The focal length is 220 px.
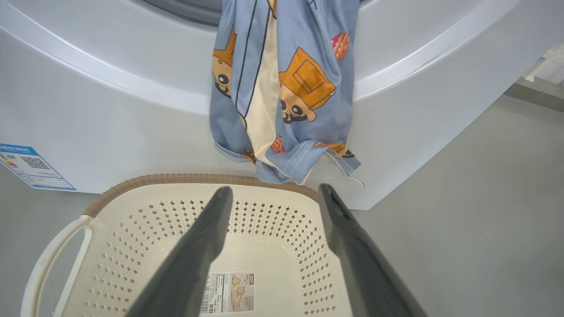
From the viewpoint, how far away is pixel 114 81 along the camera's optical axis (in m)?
0.188

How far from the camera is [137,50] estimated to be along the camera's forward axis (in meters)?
0.172

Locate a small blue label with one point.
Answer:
(32, 167)

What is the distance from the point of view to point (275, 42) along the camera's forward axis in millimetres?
152

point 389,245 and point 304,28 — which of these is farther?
point 389,245

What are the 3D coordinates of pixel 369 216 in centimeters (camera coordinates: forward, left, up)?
(43.5, -18.0, -12.7)

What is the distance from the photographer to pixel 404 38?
0.174m

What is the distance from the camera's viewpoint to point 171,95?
20.6 centimetres

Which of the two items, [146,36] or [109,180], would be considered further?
[109,180]

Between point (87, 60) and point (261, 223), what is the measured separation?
287 mm

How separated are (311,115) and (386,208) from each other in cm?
38.6

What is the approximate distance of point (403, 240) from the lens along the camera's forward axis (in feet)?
1.369

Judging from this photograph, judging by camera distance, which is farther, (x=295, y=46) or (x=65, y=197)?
(x=65, y=197)

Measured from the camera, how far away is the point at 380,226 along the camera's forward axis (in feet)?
1.397

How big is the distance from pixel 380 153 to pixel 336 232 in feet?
0.747

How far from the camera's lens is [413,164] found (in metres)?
0.302

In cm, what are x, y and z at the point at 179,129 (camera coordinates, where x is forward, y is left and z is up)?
(22.9, 10.8, 2.6)

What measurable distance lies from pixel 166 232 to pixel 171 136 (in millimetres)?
167
